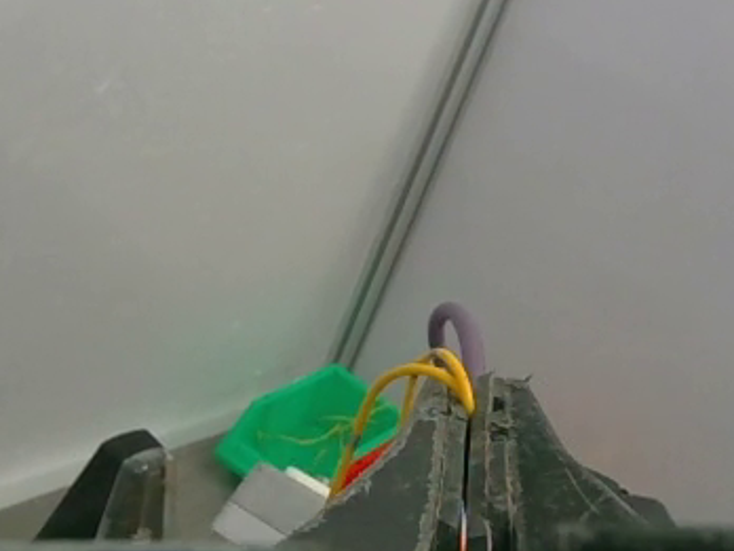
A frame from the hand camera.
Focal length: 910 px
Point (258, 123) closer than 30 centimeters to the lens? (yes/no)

No.

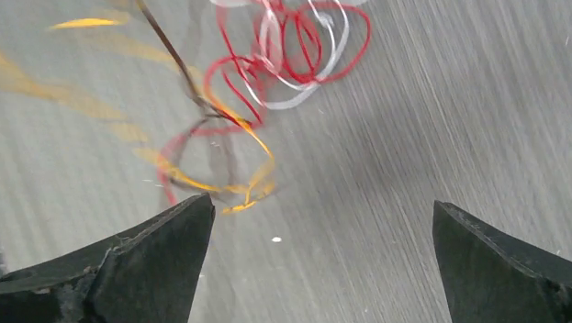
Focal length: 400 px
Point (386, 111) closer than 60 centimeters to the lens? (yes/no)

Yes.

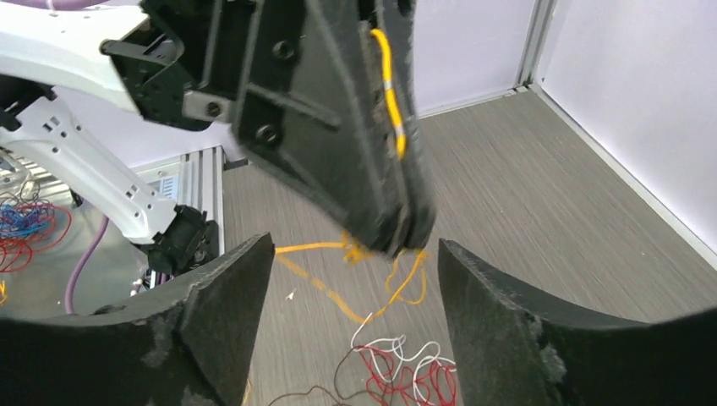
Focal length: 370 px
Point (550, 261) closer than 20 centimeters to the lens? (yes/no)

No.

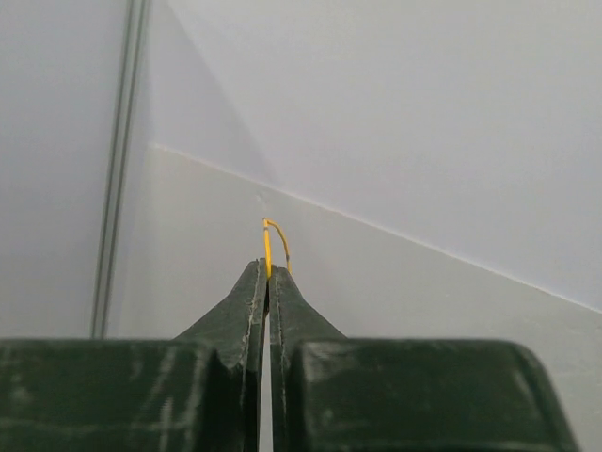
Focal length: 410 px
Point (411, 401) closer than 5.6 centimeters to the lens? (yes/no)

Yes.

